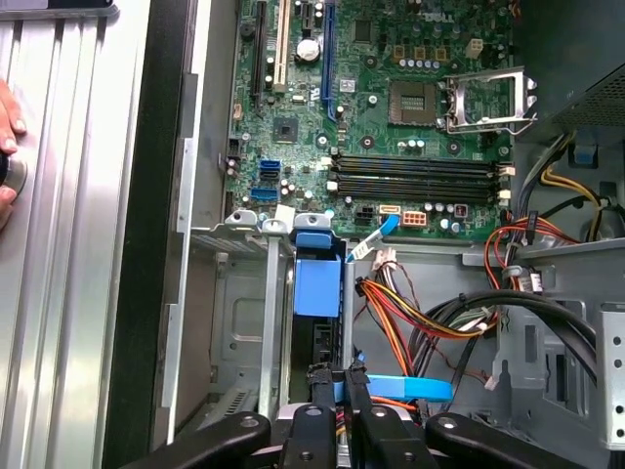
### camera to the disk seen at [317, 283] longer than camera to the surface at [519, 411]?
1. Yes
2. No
2. No

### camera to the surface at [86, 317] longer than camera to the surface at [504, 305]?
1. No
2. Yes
2. Yes

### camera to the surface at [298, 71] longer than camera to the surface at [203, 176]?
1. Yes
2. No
1. Yes

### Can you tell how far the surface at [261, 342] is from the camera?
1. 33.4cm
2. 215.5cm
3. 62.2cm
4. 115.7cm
1. 33.4cm

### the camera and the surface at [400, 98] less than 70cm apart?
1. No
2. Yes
2. Yes

